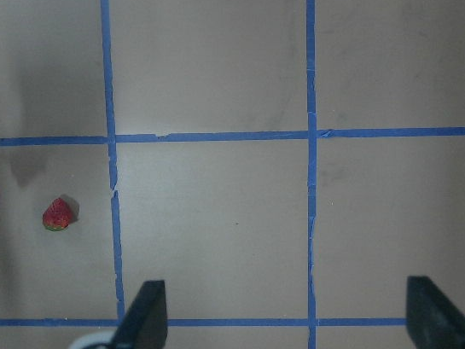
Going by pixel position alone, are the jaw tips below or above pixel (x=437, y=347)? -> above
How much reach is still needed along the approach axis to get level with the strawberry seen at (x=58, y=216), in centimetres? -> 30.1
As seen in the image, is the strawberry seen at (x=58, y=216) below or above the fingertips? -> above
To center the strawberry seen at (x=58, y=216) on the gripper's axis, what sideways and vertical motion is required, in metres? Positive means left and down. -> [0.246, 0.058]
